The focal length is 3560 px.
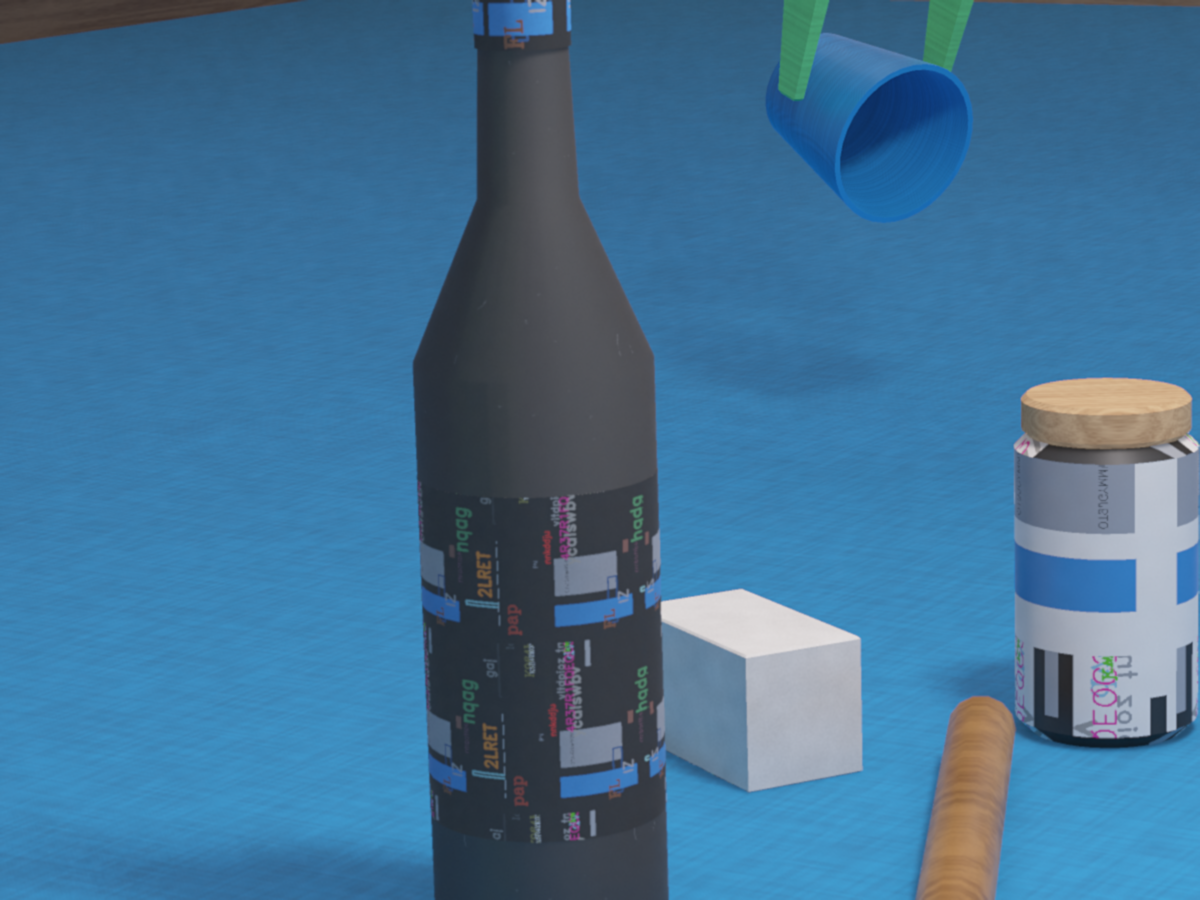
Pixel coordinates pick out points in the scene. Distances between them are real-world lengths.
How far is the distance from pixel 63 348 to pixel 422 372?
1.170m

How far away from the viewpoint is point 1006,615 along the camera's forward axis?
1.523 metres

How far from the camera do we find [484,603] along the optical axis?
1.099 m

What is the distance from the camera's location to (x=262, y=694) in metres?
1.435

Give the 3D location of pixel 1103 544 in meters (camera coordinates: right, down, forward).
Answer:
(0.184, 0.035, 1.306)

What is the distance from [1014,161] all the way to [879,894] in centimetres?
186.9

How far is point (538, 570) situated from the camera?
1.093m

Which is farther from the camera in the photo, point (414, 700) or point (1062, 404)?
point (414, 700)

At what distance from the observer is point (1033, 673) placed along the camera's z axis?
1.333m

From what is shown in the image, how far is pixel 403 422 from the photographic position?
197.3 cm

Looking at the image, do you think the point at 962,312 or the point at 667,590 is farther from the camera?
the point at 962,312

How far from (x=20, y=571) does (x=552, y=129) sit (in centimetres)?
63.8

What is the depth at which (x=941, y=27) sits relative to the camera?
1858 mm

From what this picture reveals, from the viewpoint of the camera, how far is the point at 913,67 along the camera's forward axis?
5.925ft

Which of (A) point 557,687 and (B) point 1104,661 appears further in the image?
(B) point 1104,661

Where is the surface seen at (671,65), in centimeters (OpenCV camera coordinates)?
(7.7, -41.5, 385.1)

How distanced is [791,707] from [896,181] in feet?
2.063

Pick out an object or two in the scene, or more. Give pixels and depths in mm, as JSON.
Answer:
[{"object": "box", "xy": [760, 691], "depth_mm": 1281}, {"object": "cup", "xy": [886, 132], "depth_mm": 1884}]
